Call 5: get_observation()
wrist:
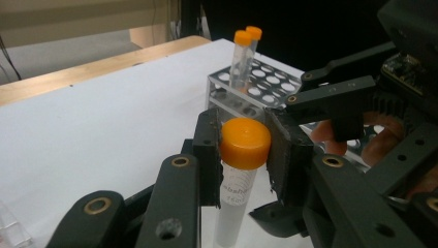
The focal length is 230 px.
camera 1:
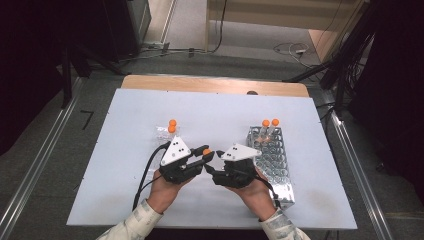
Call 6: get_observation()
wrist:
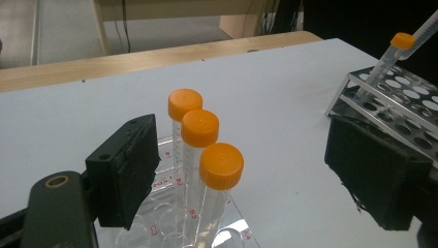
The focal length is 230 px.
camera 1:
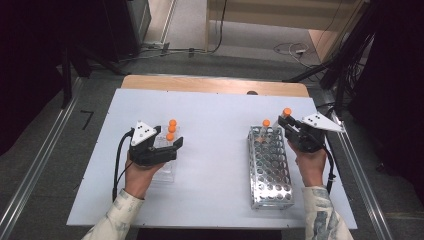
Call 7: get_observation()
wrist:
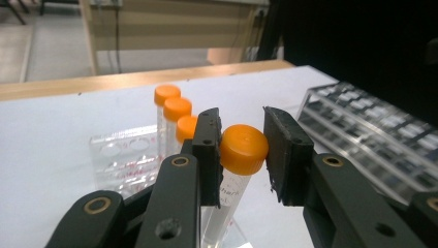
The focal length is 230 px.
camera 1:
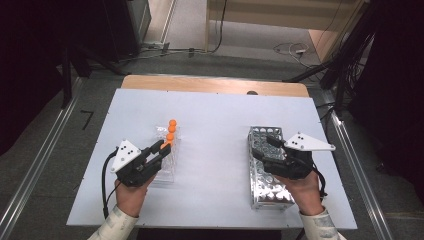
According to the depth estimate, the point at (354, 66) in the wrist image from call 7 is 112.2 centimeters from the camera.
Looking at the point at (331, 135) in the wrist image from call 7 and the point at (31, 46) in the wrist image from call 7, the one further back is the point at (31, 46) in the wrist image from call 7.
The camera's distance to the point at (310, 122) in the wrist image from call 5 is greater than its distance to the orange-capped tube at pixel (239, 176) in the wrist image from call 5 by 4.6 centimeters.
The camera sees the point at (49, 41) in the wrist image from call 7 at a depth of 229.7 centimeters.
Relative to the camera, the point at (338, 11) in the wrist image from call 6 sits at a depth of 118.4 centimeters.
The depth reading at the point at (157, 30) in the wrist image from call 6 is 210.5 centimeters.
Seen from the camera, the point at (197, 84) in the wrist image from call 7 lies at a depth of 46.3 centimeters.
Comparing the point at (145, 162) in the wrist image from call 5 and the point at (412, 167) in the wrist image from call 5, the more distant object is the point at (145, 162) in the wrist image from call 5.
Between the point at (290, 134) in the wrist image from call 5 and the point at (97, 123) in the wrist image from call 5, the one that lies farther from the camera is the point at (97, 123) in the wrist image from call 5.
